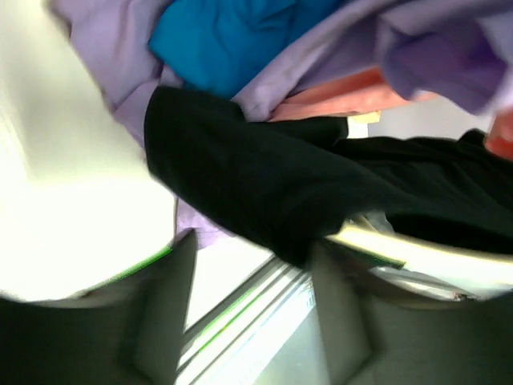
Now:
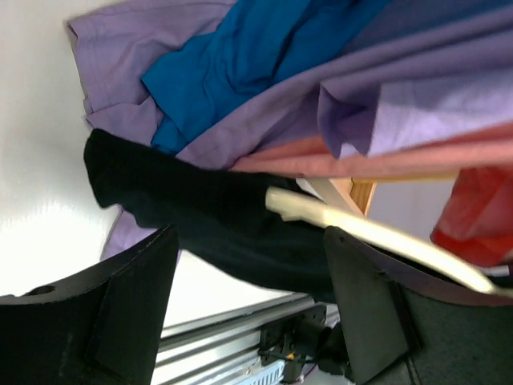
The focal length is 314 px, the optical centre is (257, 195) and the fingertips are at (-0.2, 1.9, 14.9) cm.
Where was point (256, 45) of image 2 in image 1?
out of view
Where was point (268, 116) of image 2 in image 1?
[307, 58]
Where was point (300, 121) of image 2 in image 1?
[341, 53]
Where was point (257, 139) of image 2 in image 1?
[294, 83]
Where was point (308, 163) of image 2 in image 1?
[361, 99]
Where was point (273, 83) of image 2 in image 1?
[309, 15]
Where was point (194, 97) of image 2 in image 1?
[209, 48]
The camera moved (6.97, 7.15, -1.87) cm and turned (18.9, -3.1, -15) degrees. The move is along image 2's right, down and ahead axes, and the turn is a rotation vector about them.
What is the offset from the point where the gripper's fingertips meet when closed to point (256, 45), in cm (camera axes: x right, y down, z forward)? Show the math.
In image 1: out of view, so can't triangulate
Estimated depth ≈ 32.9 cm
Right of the camera ≈ -0.2 cm
Down from the camera ≈ -15.9 cm
Offset = (right, down, depth) − fingertips = (-0.2, -15.9, 32.9) − (-0.2, 1.9, 14.9) = (0.0, -17.8, 18.0) cm
Between the fingers? no
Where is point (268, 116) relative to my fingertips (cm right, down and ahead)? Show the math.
In image 1: (307, 58)
Lens distortion: small
With the camera's turn undone = (307, 58) rotated by (-18.9, 3.1, 15) degrees = (339, 186)
Parallax in x = 339 − 268 = 71 px
Pixels from centre = 339 − 257 = 82 px
Depth = (focal length × move right − pixels from centre × move ahead) ÷ parallax = (314 × 6.97 − 82 × (-1.87)) ÷ 71 = (2188.58 − (-153.34)) ÷ 71 = 2341.92 ÷ 71 = 33.0 cm
Right of the camera = (x − centre x) × depth ÷ focal length = (268 − 257) × 33.0 ÷ 314 = 1.2 cm
Down from the camera = (y − centre y) × depth ÷ focal length = (116 − 195) × 33.0 ÷ 314 = -8.3 cm
Offset = (right, down, depth) − fingertips = (1.2, -8.3, 33.0) − (-0.2, 1.9, 14.9) = (1.4, -10.2, 18.1) cm
Between the fingers? no
